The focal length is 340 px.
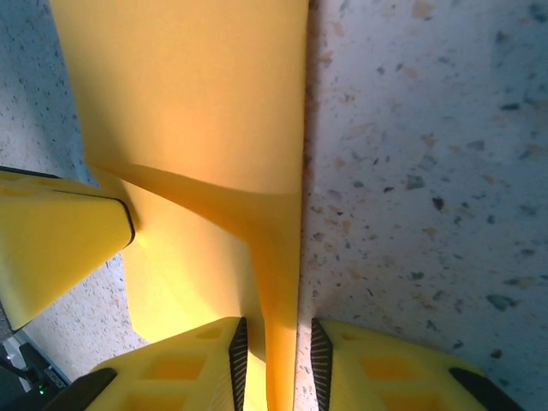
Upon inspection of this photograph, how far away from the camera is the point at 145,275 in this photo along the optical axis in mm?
142

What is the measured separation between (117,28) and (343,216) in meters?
0.09

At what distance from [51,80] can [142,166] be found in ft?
0.23

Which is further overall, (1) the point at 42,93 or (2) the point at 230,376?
(1) the point at 42,93

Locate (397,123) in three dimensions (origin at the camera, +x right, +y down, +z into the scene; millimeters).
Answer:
(22, -16, 61)

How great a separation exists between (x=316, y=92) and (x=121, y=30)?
0.07 meters

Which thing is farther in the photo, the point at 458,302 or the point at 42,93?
the point at 42,93

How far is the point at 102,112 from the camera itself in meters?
0.12

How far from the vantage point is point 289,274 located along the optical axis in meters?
0.09

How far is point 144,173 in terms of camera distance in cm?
11.2

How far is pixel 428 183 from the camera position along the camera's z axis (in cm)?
6.1

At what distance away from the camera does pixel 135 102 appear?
0.337ft

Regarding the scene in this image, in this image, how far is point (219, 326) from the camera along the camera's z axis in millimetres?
82

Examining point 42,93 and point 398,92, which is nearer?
point 398,92

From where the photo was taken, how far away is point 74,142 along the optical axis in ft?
0.48

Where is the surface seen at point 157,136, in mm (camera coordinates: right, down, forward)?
(-36, -22, 102)

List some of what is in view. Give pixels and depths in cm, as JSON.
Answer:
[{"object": "sheet", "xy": [188, 103], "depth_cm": 9.0}]

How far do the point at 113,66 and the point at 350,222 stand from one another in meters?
0.09
